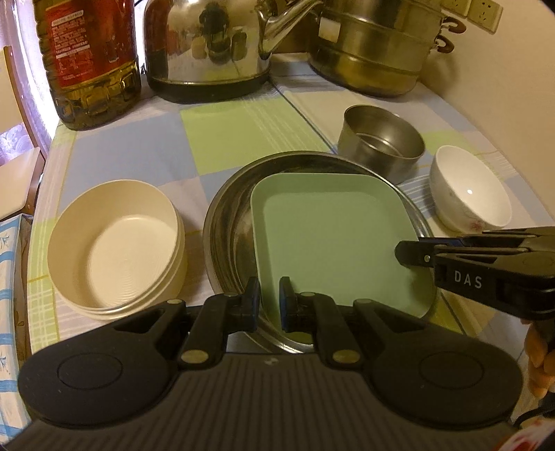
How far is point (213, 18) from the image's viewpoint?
273 millimetres

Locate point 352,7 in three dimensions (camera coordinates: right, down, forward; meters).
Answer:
(0.137, -0.358, 0.308)

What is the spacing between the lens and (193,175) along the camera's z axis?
0.904 ft

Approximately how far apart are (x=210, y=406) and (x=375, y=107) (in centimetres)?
37.2

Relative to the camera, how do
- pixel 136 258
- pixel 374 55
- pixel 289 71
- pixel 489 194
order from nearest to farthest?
pixel 136 258 < pixel 489 194 < pixel 374 55 < pixel 289 71

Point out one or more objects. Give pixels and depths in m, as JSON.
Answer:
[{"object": "steel kettle", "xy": [208, 49], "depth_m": 0.305}, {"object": "white bowl", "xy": [468, 191], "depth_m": 0.266}, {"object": "small steel bowl", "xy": [381, 142], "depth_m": 0.345}, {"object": "round steel plate", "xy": [225, 225], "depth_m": 0.206}, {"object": "green square plate", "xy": [333, 239], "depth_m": 0.199}, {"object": "steamer pot", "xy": [378, 44], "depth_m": 0.346}]

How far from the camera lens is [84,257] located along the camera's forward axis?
192 millimetres

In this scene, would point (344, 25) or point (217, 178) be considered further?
point (344, 25)

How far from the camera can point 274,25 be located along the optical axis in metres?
0.298

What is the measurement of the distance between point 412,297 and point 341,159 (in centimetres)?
16.1

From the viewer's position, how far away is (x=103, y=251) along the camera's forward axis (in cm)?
20.5

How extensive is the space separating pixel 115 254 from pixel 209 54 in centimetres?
29.6

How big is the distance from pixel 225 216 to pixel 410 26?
44.4cm

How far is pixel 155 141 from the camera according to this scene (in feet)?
0.995

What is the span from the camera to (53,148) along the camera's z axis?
279mm

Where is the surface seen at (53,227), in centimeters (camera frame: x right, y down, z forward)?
(-17.7, 0.6, 15.5)

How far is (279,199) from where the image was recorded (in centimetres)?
21.3

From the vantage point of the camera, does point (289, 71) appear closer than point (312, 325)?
No
